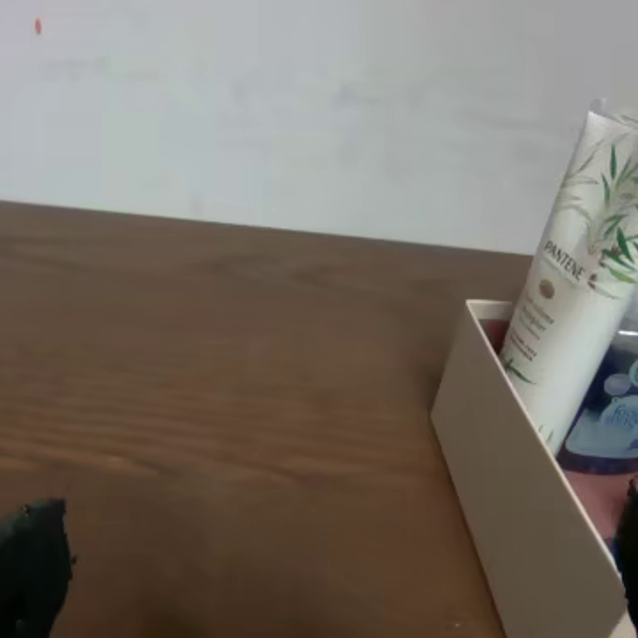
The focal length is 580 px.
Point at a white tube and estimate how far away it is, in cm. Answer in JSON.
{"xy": [637, 158], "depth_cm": 24.4}
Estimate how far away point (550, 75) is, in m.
0.549
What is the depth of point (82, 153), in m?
0.557
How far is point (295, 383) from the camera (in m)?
0.397
